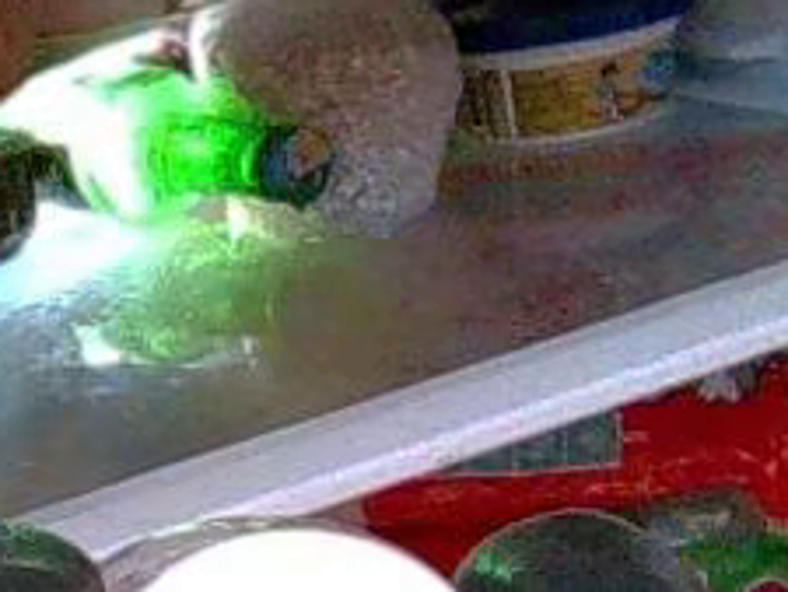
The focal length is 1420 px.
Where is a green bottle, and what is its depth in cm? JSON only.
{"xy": [155, 141], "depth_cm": 56.8}
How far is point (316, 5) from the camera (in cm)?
54.2
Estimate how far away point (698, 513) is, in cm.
43.9
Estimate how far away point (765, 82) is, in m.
0.56
